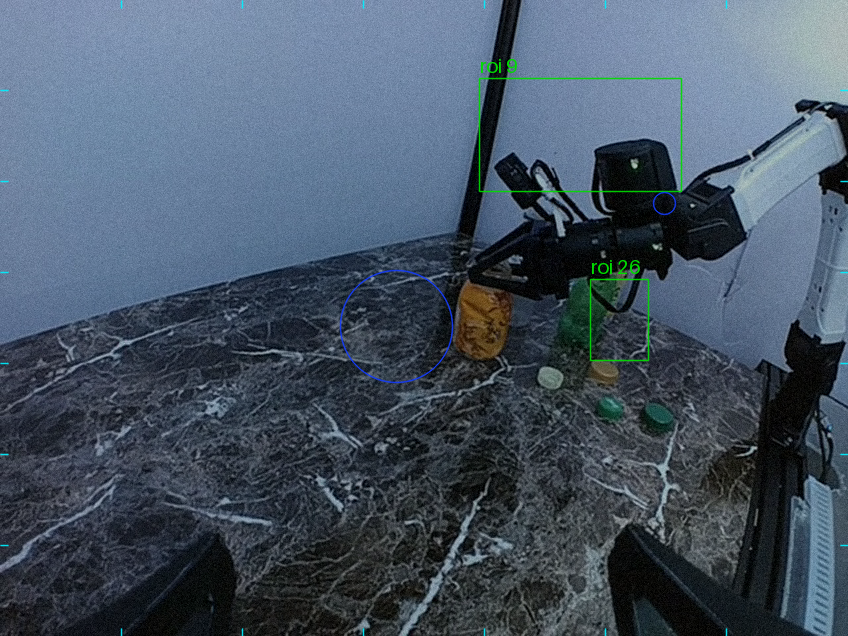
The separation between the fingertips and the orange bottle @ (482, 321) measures 415 mm.
